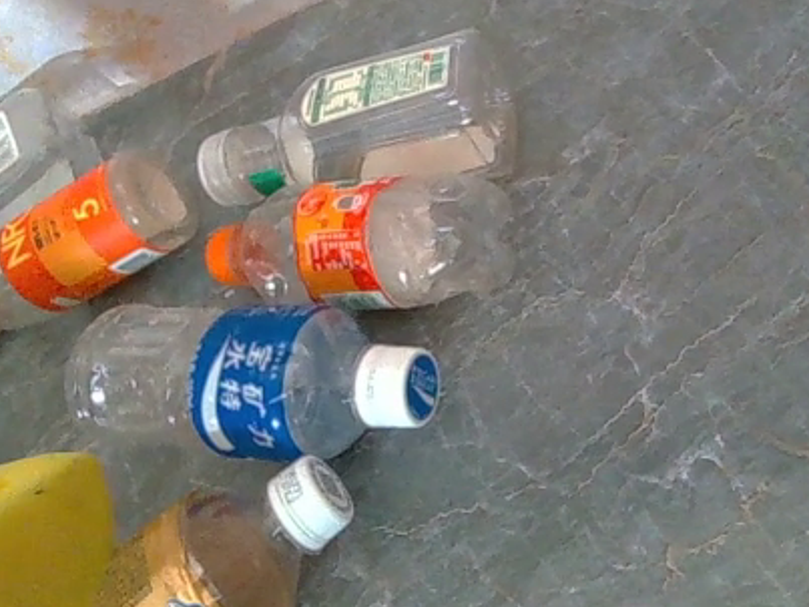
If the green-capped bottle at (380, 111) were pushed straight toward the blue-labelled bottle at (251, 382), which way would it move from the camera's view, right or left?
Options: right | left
left
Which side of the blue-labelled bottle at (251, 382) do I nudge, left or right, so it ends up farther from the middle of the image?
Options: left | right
right
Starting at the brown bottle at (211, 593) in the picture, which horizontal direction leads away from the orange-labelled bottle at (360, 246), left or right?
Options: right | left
left
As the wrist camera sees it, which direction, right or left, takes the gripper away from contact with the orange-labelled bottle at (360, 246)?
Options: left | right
right
